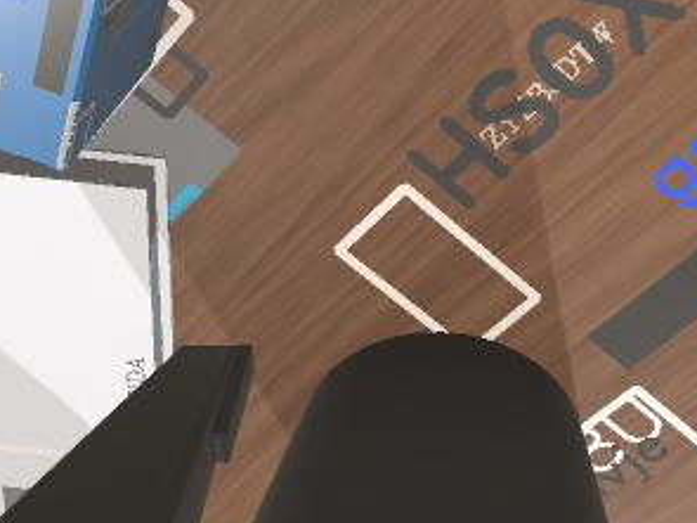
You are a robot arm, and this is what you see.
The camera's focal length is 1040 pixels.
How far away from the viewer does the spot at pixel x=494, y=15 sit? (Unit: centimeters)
16.4 centimeters
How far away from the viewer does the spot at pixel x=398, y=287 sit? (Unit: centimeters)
19.5 centimeters
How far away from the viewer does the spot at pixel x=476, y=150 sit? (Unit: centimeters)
17.7 centimeters
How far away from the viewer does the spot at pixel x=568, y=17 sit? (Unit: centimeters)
16.2 centimeters
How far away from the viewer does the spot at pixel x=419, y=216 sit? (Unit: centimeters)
18.6 centimeters
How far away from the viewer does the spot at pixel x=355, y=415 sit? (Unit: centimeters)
18.0 centimeters
